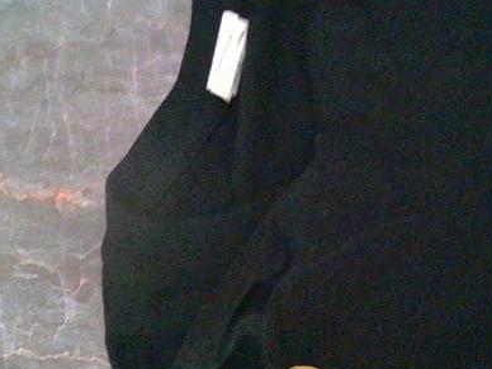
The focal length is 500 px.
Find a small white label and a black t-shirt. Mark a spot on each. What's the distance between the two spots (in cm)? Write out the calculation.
Small white label: at (228, 57), depth ~ 20.1 cm
Black t-shirt: at (448, 162), depth ~ 17.5 cm
Offset across the image ~ 9.1 cm
Depth offset = 20.1 - 17.5 = 2.6 cm
Total distance = sqrt(offset across the image**2 + depth offset**2) = sqrt(9.1**2 + 2.6**2) = 9.5 cm
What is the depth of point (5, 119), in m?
0.24
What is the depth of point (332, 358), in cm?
17.0
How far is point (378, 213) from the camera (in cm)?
17.7
